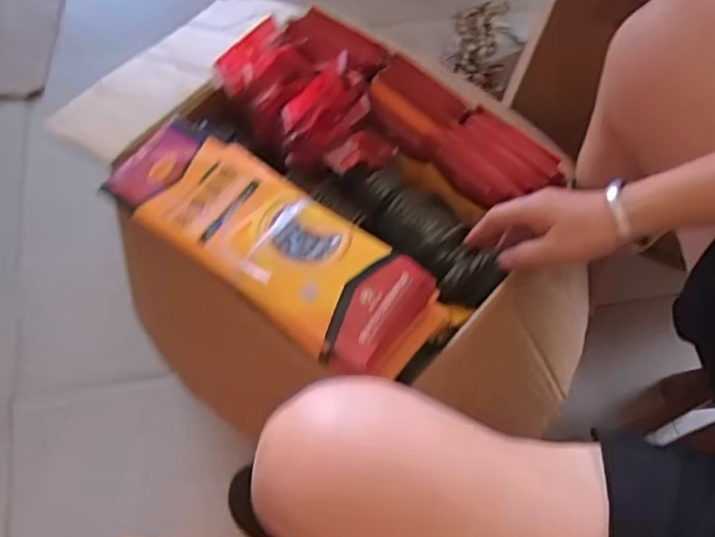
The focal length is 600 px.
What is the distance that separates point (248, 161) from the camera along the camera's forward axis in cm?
58.8

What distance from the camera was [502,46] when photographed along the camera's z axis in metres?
1.094

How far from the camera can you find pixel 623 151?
578 mm

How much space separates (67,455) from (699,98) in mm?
827

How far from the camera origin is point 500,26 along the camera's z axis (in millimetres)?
1097

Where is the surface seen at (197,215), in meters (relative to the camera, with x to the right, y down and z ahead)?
(-0.145, -0.048, 0.544)

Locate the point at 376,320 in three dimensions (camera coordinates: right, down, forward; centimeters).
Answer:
(1.6, 4.4, 50.8)

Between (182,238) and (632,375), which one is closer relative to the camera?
(182,238)

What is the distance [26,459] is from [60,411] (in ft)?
0.227

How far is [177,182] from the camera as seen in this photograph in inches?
21.99

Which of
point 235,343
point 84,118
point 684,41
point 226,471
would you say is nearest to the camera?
point 684,41

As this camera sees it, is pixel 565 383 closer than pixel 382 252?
No

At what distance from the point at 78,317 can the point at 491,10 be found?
872 mm

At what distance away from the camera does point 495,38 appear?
3.581 feet

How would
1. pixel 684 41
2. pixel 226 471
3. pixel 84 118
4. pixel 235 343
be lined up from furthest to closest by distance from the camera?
pixel 226 471
pixel 84 118
pixel 235 343
pixel 684 41

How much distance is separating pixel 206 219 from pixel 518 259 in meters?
0.279

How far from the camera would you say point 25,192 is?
1136 mm

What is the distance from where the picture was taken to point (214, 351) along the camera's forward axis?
23.94 inches

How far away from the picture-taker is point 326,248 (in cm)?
54.1

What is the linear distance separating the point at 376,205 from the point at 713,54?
13.06 inches

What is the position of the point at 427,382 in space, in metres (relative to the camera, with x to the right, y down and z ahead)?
(0.066, 0.107, 0.564)

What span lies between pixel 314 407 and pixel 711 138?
0.447m
